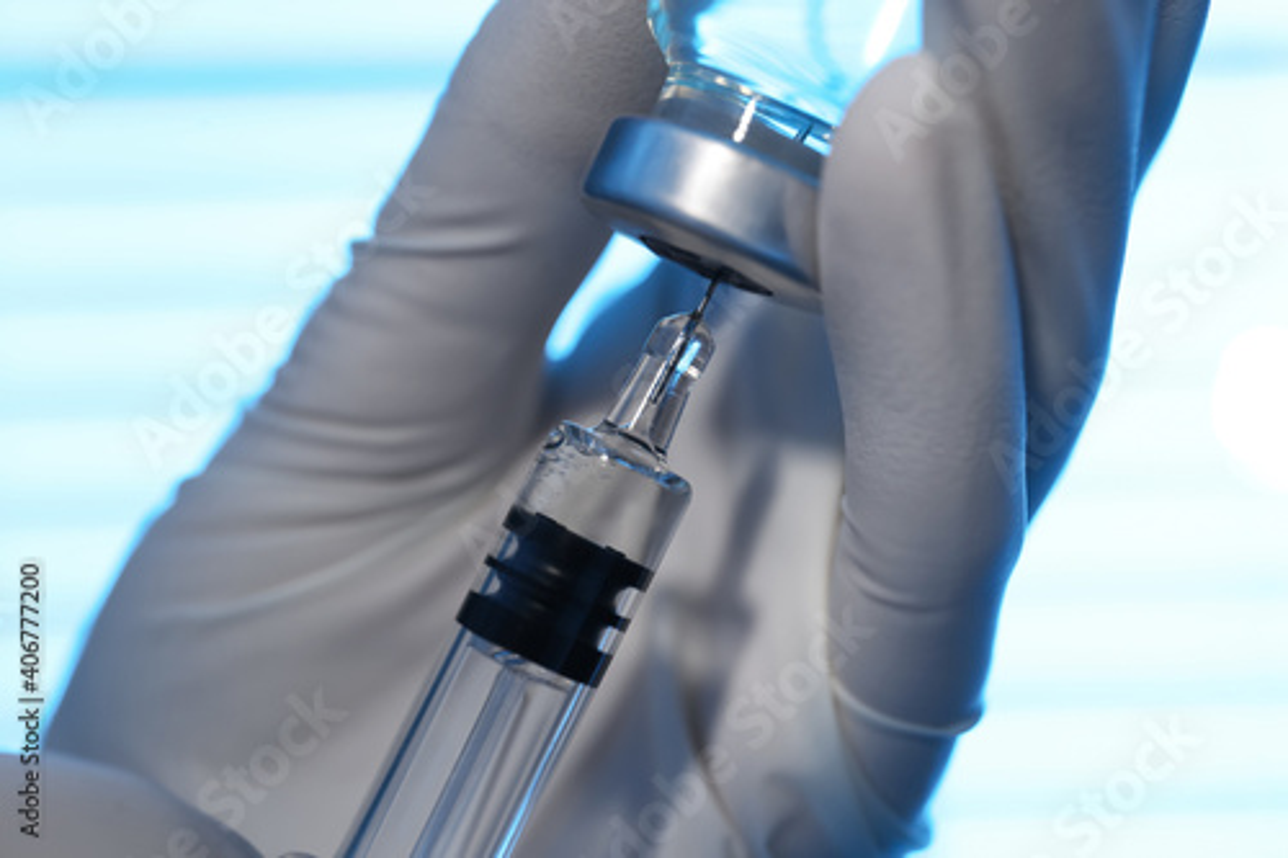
Input: Of the spot at (199, 619) and the syringe needle at (683, 343), which is a longer way from the camera?
Output: The spot at (199, 619).
Input: depth from camera for the syringe at (542, 619)
Answer in millimetres.
Output: 150 millimeters.
Input: Estimate the true distance between the syringe at (542, 619) and the syringe needle at (683, 343). Answer in millimetres.
Output: 22 millimeters.
Input: Estimate the distance between the camera and the spot at (946, 637). Answer in millimetres.
Output: 166 millimeters.
Input: Is the spot at (452, 423) less than 80 millimeters from the camera? Yes or no?
Output: No.
